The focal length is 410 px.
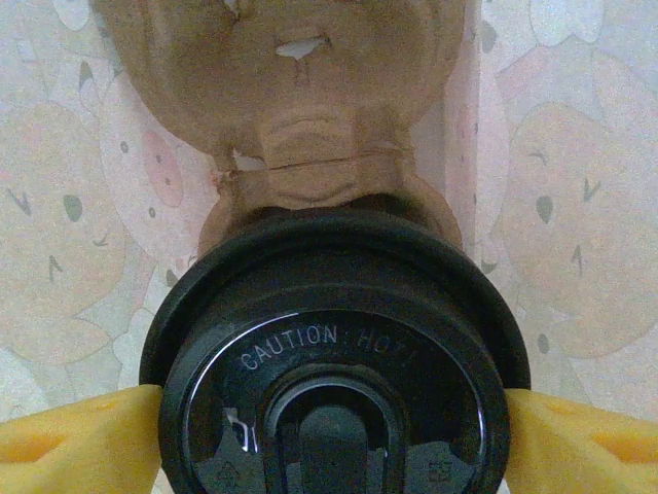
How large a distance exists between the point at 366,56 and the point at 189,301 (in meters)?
0.106

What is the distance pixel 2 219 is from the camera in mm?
81

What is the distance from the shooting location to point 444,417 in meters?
0.073

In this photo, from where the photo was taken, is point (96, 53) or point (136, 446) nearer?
point (136, 446)

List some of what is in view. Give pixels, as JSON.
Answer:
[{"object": "pulp carrier", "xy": [308, 93]}]

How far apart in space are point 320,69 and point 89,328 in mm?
113

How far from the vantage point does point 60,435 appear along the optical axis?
0.226 feet

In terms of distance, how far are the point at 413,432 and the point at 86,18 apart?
132mm

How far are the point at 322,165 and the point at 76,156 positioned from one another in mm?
75

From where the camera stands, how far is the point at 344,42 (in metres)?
0.144

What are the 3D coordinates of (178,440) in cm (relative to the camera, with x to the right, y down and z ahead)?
(-2.8, 3.6, 7.6)

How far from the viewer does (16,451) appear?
0.067 m

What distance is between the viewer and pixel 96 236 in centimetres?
10.8

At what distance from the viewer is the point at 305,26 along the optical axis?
0.143 m

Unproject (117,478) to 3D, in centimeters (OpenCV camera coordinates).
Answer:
(-3.9, 4.2, 7.4)

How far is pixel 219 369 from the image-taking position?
0.071 metres

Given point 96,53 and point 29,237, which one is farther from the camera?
point 96,53

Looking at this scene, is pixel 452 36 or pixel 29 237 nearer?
pixel 29 237
